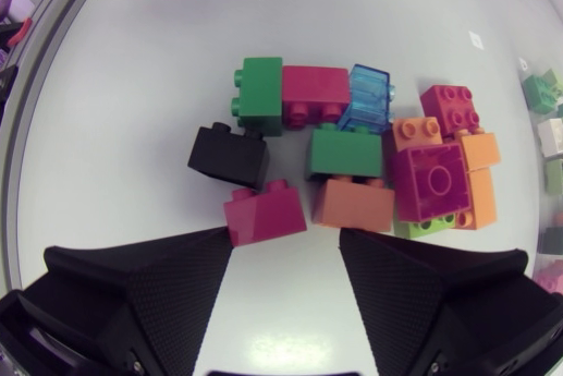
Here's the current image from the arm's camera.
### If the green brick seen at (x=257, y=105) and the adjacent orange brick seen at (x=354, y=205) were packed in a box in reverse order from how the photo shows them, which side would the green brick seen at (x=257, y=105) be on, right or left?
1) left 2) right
2) right

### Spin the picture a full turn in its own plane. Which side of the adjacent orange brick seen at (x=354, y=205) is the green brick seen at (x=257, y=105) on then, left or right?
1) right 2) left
2) left

